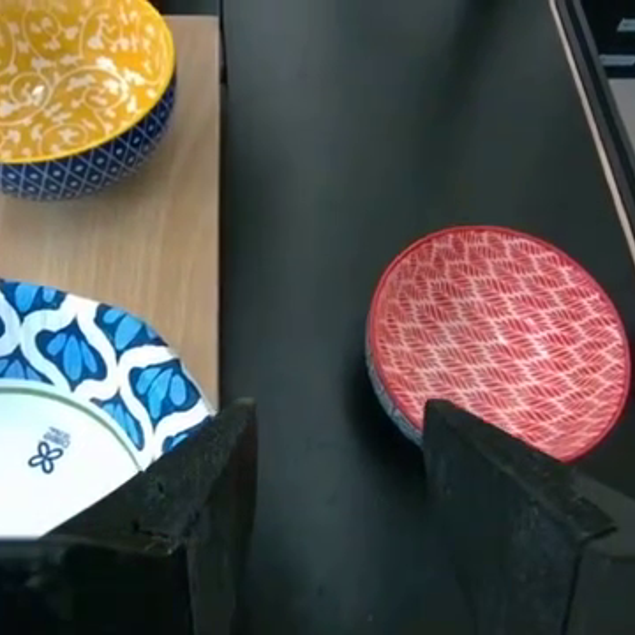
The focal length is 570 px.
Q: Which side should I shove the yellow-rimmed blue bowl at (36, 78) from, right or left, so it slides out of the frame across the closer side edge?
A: right
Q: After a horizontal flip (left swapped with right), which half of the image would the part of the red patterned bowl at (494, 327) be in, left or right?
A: left
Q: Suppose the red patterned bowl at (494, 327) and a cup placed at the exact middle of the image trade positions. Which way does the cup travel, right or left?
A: right
